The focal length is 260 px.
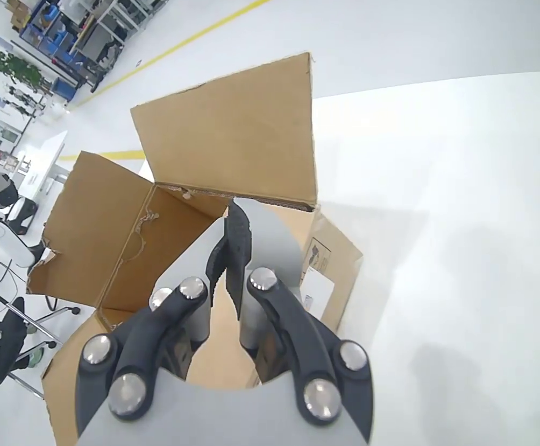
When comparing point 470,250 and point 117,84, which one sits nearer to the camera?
point 470,250

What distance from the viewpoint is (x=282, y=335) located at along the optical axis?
0.245ft

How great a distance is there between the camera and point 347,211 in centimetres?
39.8

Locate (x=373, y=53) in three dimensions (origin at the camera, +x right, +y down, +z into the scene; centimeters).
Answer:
(49.0, -80.3, 126.2)

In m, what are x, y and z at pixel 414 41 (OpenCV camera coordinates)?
(0.636, -0.797, 1.170)

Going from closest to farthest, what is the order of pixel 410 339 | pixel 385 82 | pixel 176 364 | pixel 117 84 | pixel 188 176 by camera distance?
pixel 176 364
pixel 410 339
pixel 188 176
pixel 385 82
pixel 117 84

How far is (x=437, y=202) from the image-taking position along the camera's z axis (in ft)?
1.115

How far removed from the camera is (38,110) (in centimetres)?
458.7

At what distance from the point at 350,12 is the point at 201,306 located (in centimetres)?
188.0

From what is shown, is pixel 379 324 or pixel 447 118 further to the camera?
pixel 447 118

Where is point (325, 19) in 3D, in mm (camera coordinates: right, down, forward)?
(332, -1208, 1535)

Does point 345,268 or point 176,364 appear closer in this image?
point 176,364

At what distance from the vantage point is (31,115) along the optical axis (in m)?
4.490

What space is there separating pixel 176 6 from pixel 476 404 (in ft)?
15.605

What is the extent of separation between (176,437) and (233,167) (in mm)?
254

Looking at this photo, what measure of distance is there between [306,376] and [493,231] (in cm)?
33.2

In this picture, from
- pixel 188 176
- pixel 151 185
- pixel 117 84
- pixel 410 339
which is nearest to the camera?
pixel 410 339

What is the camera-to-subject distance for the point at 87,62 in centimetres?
419.0

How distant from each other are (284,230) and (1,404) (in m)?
3.683

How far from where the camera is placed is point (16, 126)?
4.482m

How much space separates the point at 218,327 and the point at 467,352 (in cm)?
25.2

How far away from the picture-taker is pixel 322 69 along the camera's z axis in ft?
4.599

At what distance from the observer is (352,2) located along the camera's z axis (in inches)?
57.89
